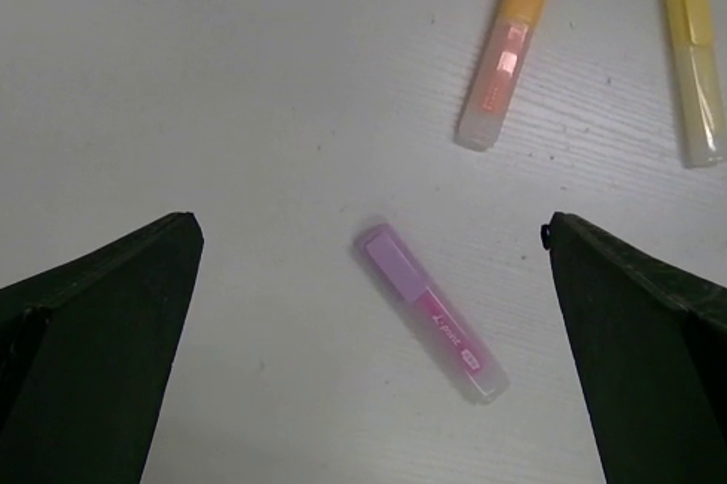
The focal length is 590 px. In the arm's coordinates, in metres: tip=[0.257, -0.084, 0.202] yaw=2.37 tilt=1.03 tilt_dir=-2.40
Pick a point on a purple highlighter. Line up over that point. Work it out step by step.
Purple highlighter: pixel (380, 243)
Where the gripper would land: (354, 236)
Offset right in the picture ≈ 0.014 m
Offset up in the picture ≈ -0.004 m
Picture right, in the arm's axes = (cos(yaw), sin(yaw)) = (cos(2.37), sin(2.37)) = (-0.717, 0.697)
Picture up, in the arm's axes = (-sin(yaw), cos(yaw)) = (-0.697, -0.717)
Move = offset right * picture right + offset up * picture up = 0.014 * (-0.717, 0.697) + (-0.004) * (-0.697, -0.717) = (-0.007, 0.013) m
Target = tip + move = (0.257, -0.084) + (-0.007, 0.013) = (0.250, -0.071) m
Distance to move = sqrt((-0.007)^2 + 0.013^2) = 0.015 m
Lined up to begin with (within 0.02 m)? 0.015 < 0.02, so yes
